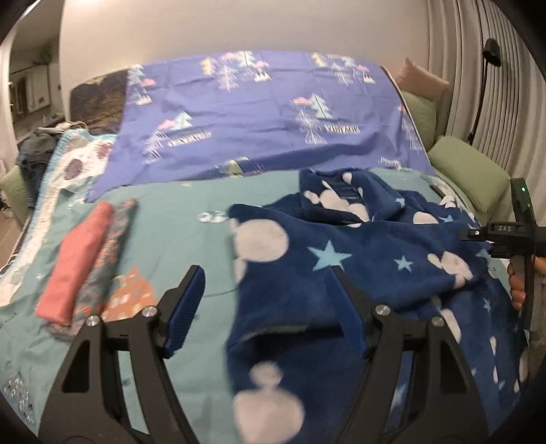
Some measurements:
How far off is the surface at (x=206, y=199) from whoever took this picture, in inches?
I'd estimate 14.7 in.

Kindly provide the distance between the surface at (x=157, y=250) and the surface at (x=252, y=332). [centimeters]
About 20.3 cm apart.

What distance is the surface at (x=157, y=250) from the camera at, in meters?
It's about 0.286 m away.

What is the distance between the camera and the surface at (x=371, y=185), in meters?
Looks like 0.342 m.

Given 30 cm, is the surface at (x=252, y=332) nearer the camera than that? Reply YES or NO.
YES

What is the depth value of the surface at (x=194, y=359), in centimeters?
It's roughly 16.0 cm from the lens.

